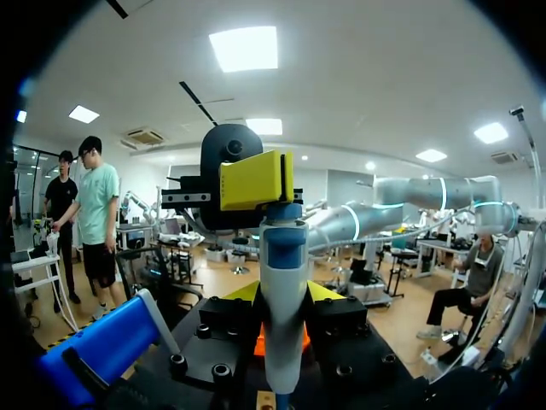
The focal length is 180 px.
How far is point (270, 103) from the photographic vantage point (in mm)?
2205

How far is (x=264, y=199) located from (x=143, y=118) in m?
3.438

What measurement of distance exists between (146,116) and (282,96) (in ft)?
7.370

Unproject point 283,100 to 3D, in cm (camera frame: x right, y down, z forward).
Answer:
(2.8, -153.8, 211.6)

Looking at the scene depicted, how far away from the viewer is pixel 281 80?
167.6 centimetres

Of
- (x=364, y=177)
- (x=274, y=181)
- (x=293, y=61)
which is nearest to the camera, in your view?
(x=274, y=181)

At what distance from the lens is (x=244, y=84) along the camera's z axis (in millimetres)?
1742

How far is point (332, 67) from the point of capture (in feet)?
4.428

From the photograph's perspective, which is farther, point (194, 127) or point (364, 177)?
point (364, 177)

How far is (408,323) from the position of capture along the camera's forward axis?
1.410 m

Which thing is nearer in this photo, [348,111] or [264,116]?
[348,111]

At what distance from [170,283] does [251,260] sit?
2879mm

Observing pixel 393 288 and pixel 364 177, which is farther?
pixel 364 177

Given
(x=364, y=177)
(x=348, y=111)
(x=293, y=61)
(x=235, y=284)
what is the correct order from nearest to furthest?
(x=293, y=61) → (x=348, y=111) → (x=235, y=284) → (x=364, y=177)

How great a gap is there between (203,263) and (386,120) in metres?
4.208

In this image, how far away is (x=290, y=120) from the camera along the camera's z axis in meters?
2.730

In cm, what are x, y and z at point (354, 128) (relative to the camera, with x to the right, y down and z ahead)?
(127.4, -149.1, 274.1)

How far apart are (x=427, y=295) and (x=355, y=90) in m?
3.149

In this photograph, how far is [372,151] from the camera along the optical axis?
366.4 cm

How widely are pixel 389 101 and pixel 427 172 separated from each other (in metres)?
3.623

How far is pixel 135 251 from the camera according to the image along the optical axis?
36.65 inches

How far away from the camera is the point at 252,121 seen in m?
2.700

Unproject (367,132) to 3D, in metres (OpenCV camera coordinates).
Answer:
(1.558, -1.473, 2.802)
